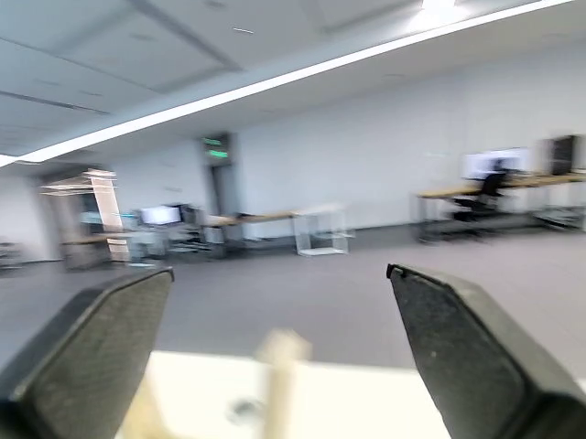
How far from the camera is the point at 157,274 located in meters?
0.088

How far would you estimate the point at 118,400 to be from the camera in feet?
0.225

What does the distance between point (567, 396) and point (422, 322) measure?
3.5 cm

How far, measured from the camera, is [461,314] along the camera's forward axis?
0.063 metres

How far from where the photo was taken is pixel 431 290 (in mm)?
74

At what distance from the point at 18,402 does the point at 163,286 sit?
0.048m

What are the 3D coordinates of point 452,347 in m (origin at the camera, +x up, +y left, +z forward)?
(-0.025, -0.038, 0.065)

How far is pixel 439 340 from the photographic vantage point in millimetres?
71

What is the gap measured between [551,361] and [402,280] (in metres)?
0.042

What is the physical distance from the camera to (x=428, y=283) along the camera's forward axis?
0.077m

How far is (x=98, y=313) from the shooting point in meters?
0.063

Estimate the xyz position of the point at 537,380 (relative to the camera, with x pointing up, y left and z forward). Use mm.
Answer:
(-24, -43, 48)

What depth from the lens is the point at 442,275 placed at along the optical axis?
76mm

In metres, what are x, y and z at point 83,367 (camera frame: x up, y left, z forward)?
(-0.027, 0.044, 0.059)

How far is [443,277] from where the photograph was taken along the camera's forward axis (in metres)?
0.074
